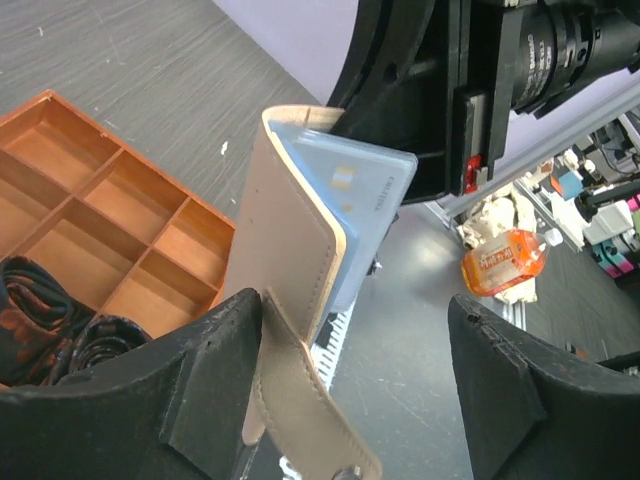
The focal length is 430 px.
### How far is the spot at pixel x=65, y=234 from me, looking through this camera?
about 451 millimeters

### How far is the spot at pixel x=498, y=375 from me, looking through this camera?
about 89 millimeters

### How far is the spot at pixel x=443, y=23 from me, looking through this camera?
about 158 millimeters

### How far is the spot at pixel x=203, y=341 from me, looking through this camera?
about 97 millimeters

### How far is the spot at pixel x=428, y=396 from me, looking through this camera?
about 659 millimeters

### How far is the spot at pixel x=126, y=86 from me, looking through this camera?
about 588 millimeters

